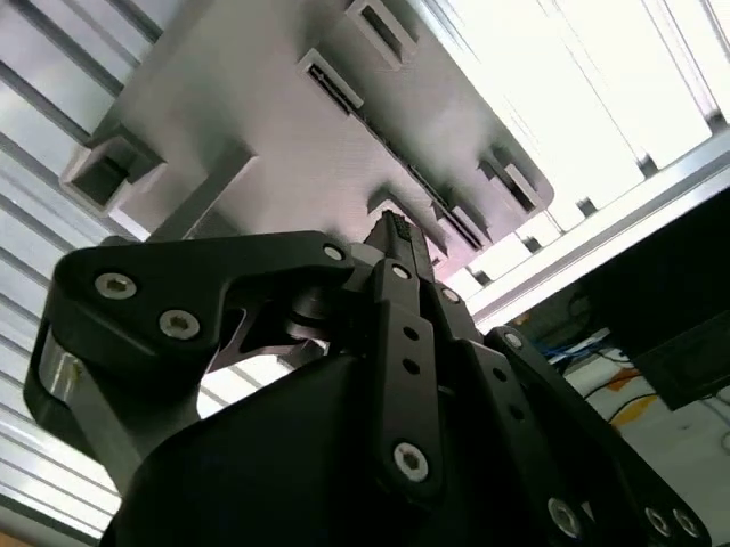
1. From where this photo was taken, how far away is the tray located at (261,114) in metres?
0.252
2. Would you say the surface at (430,470) lies more than 0.13 metres from where the camera is?
no
3. From this vantage point, how far off is the surface at (697,327) in metres?
0.912
4. I'd like the distance from the camera to the surface at (422,180). I need it in metres.
0.257
